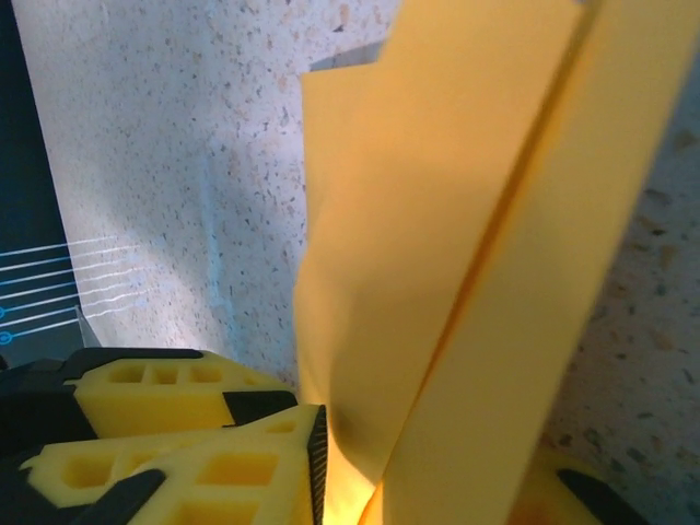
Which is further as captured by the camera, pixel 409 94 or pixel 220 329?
pixel 220 329

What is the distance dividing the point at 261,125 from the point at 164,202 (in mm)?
105

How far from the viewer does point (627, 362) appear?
0.202 ft

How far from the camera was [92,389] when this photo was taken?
11.9 centimetres

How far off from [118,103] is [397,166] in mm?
213

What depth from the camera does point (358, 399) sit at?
95mm

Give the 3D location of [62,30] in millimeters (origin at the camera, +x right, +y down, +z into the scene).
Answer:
(-198, -163, 291)

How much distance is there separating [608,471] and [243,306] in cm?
12.6

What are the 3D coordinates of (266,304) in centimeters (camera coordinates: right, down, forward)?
(-2.9, 1.3, 14.7)

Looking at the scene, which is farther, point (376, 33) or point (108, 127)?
point (108, 127)

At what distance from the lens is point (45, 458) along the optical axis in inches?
3.71

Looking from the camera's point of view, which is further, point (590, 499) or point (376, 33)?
point (376, 33)

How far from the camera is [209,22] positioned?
0.439 feet

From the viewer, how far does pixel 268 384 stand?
0.438 ft

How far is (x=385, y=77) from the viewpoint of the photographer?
0.253ft

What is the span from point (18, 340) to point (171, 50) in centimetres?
57.4

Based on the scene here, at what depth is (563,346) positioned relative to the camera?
0.198 ft

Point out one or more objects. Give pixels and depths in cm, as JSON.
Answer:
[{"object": "folded paper", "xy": [438, 219], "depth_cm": 7.1}]
